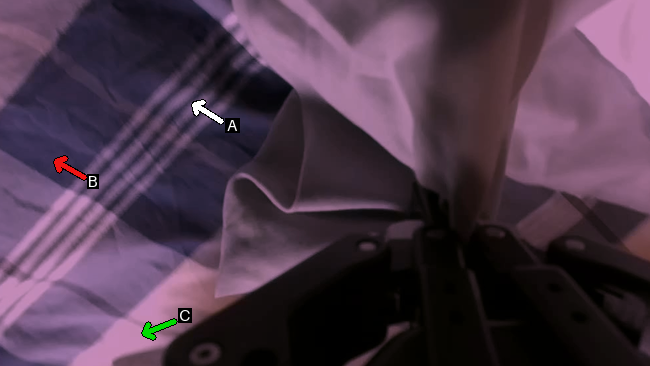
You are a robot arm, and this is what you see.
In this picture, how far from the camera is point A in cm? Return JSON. {"value_cm": 32.8}
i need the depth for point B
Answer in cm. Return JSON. {"value_cm": 33.1}
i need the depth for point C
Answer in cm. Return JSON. {"value_cm": 43.8}
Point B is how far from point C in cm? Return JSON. {"value_cm": 18.2}
